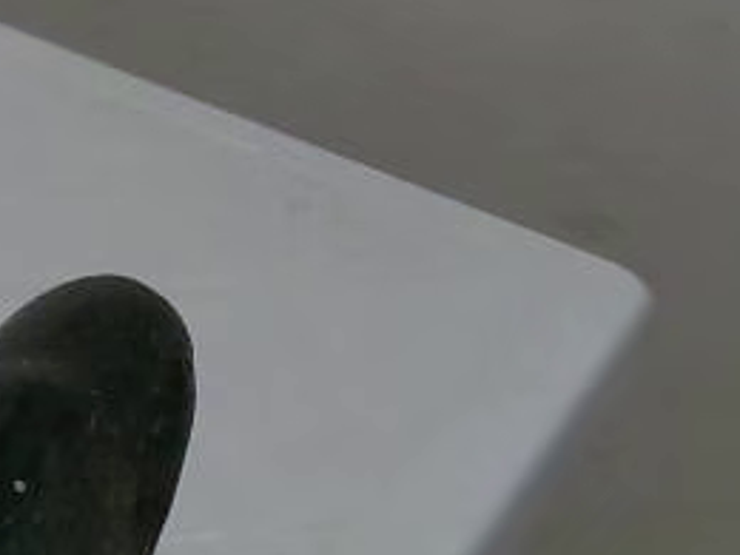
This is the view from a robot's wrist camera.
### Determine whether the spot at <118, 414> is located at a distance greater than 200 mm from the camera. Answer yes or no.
no

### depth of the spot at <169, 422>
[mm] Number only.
98

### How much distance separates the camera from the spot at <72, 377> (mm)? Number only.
81

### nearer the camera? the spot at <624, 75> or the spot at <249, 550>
spot at <249, 550>

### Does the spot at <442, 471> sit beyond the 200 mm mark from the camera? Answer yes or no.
yes

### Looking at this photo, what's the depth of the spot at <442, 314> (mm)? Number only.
387

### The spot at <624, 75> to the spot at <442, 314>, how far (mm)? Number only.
225

